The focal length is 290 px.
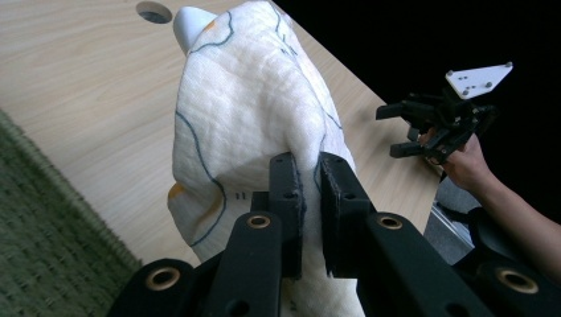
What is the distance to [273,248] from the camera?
0.203 ft

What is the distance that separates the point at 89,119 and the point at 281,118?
0.916 ft

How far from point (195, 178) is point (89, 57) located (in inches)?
12.16

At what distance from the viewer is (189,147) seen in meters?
0.120

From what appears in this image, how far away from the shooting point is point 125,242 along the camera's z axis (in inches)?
10.15

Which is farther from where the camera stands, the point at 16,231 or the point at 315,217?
the point at 16,231

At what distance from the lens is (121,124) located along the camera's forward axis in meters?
0.310

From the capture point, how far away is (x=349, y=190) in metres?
0.081

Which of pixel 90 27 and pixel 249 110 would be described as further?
pixel 90 27

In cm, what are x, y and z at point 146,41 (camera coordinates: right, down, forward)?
(-18.1, -15.8, 38.3)

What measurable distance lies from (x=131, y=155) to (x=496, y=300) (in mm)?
316

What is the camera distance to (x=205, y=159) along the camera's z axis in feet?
0.396

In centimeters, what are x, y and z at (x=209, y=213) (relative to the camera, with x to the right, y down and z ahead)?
(-3.3, 2.6, 13.5)

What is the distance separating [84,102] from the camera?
305mm

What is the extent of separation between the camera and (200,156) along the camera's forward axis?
121 millimetres

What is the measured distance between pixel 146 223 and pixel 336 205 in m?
0.246

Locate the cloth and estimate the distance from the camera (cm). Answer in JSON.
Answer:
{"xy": [252, 119], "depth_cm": 11.5}

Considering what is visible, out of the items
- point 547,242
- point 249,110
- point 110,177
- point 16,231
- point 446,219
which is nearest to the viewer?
point 249,110
